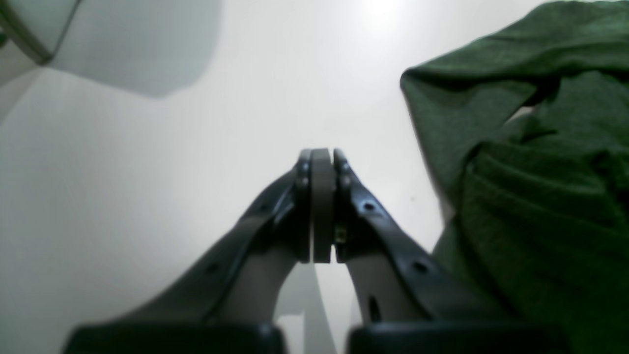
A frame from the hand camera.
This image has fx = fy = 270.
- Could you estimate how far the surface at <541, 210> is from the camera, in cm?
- 13.6 centimetres
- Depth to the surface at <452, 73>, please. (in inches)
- 8.0 inches
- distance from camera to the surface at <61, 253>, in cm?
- 17.9 centimetres
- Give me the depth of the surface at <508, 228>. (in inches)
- 5.8 inches
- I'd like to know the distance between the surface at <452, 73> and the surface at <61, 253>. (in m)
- 0.307 metres
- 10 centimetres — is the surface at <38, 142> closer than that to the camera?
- No
